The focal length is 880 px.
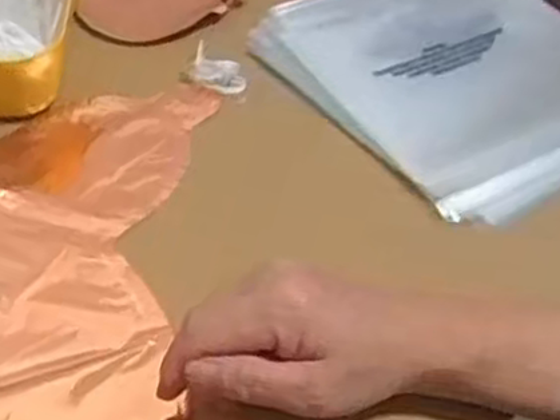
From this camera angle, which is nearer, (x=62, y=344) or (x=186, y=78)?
(x=62, y=344)

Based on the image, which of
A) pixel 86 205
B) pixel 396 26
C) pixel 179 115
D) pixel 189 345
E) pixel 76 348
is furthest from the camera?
pixel 396 26

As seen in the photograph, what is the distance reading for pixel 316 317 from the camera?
39.8 cm

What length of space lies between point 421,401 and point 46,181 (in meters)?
0.264

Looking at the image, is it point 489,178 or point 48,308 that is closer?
point 48,308

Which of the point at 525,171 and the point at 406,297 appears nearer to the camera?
the point at 406,297

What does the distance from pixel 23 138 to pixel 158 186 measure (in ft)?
0.329

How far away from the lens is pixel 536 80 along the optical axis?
62.6cm

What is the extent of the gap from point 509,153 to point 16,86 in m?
0.320

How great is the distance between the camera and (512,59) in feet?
2.113

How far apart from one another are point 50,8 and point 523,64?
1.098 ft

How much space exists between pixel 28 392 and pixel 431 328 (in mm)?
202

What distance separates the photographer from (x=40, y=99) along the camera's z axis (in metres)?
0.567

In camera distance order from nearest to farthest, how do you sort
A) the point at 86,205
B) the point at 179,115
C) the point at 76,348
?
the point at 76,348
the point at 86,205
the point at 179,115

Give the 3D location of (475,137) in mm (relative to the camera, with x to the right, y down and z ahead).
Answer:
(128, -48, 587)

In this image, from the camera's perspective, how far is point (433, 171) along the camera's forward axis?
561 millimetres

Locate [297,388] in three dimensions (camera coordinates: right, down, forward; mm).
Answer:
(7, 79, 398)

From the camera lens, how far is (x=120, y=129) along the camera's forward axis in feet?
1.900

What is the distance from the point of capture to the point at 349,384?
403mm

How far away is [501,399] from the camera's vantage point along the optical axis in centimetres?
43.1

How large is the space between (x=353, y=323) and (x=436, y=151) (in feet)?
0.661

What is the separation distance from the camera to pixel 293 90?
23.76 inches

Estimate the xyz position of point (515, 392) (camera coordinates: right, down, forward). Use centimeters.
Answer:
(11.0, 8.6, 42.7)
